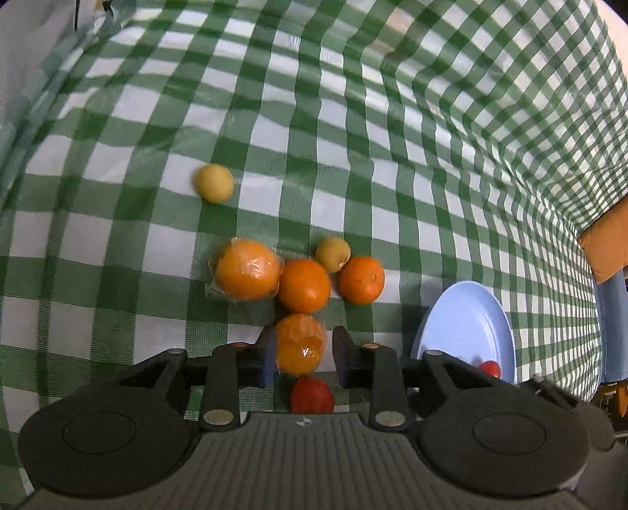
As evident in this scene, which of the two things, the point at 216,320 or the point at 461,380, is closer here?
the point at 461,380

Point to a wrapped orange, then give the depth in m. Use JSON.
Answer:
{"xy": [300, 344], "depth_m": 0.172}

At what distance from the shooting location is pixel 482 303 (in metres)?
0.288

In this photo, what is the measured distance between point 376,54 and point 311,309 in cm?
36.1

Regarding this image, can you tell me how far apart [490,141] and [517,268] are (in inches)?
10.09

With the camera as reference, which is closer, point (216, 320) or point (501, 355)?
point (216, 320)

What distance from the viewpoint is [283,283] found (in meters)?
0.189

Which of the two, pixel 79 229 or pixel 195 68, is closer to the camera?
pixel 79 229

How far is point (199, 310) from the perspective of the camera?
6.90 inches

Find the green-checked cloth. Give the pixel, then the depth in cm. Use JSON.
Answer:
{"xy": [353, 130], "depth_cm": 28.3}

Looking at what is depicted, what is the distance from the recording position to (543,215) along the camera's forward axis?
509 mm

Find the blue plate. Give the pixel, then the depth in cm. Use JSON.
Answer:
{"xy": [471, 314], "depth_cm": 28.7}

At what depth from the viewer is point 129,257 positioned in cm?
15.9

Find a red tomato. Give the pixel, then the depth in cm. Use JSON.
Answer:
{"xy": [312, 394], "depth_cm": 17.1}

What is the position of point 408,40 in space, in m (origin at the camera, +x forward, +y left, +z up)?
(0.298, -0.140, 0.305)

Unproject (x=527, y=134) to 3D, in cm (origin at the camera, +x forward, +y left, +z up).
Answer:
(42.1, -44.7, 25.8)

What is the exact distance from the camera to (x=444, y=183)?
1.087ft

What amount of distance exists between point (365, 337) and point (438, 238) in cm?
14.6

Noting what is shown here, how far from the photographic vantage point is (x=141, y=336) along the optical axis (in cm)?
15.2

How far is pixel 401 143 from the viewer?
0.317 meters

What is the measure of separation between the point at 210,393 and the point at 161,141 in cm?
18.9

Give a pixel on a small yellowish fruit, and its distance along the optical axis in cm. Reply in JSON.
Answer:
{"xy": [333, 254], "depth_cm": 21.7}
